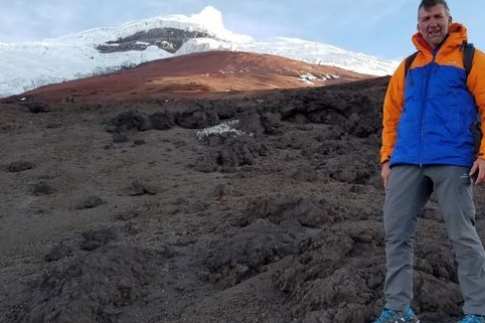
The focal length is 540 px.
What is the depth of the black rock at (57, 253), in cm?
488.7
